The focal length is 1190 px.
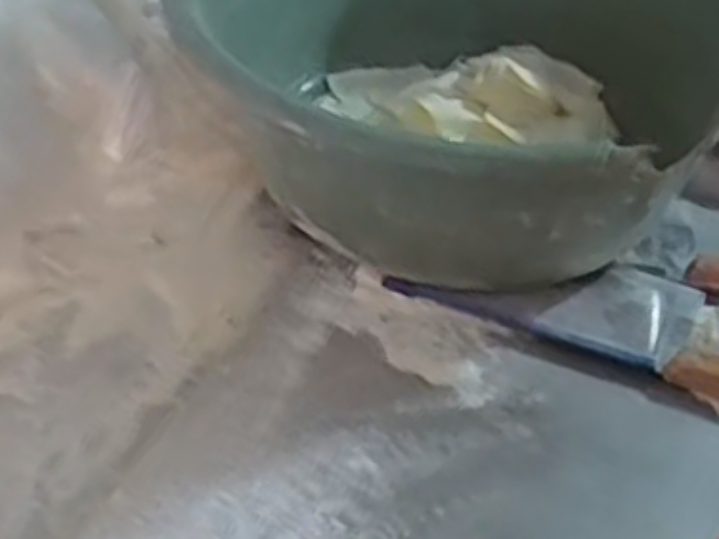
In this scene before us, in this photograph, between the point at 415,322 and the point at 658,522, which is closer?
the point at 658,522

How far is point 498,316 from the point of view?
2.868 feet

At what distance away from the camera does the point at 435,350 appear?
85.3 centimetres

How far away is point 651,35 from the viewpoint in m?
1.028

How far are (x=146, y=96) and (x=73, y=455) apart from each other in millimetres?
341

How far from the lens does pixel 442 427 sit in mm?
784

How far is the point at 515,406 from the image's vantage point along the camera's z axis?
0.807 m

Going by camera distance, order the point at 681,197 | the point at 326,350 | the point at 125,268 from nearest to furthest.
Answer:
1. the point at 326,350
2. the point at 125,268
3. the point at 681,197

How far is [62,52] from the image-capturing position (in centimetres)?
97.6

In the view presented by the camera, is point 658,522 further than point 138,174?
No

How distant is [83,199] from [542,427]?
1.334ft

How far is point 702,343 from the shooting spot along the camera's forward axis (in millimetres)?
868

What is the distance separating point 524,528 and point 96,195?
441 millimetres

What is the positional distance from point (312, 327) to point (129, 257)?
168 millimetres

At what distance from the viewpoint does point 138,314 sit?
878mm

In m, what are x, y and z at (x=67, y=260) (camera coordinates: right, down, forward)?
(-0.219, -0.007, 0.907)

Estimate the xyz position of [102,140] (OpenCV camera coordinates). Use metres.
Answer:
(-0.208, -0.105, 0.972)

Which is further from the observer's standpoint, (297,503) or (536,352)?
(536,352)

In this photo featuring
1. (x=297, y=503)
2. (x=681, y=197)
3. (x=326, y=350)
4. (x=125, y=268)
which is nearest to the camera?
(x=297, y=503)

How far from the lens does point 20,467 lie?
2.487ft

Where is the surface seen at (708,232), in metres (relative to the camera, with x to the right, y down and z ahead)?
(0.297, -0.031, 0.995)

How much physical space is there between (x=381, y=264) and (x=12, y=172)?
293 mm
